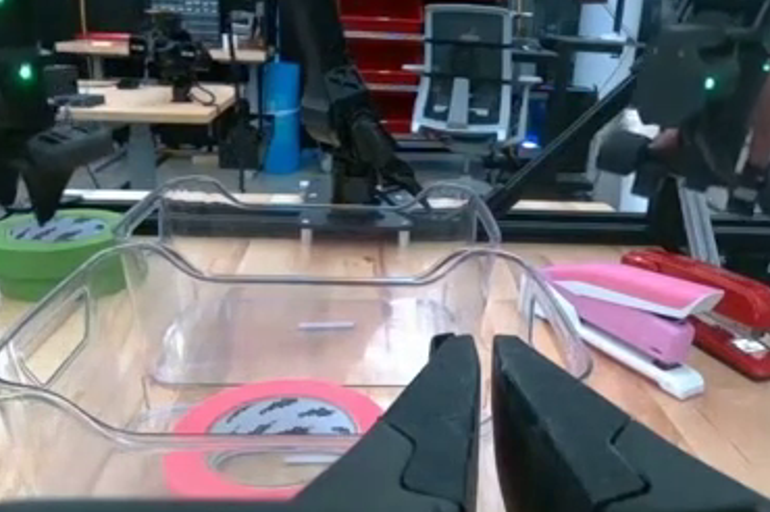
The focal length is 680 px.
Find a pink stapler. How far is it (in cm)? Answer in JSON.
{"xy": [631, 302], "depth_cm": 49.6}
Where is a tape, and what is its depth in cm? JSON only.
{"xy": [275, 406], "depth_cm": 38.7}
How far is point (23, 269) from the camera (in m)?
0.556
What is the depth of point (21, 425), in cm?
25.8
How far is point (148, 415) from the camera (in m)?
0.423
